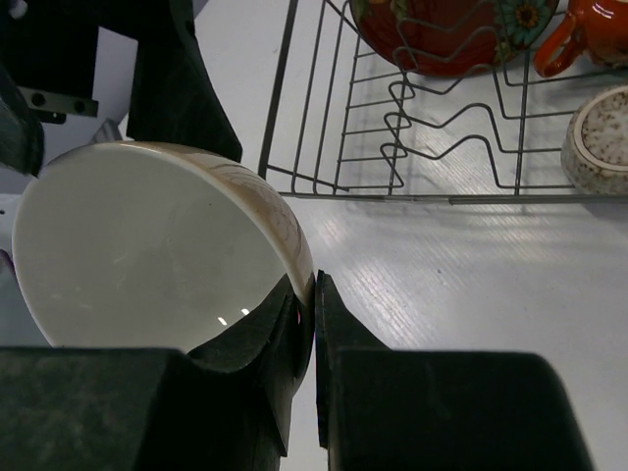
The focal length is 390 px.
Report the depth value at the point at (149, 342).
roughly 0.171 metres

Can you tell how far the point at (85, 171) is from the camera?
roughly 0.129 metres

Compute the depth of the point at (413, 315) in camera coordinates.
roughly 0.353 metres

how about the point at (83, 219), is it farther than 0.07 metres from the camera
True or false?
true

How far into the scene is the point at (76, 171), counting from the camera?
roughly 0.127 metres

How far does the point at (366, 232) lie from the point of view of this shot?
roughly 0.396 metres

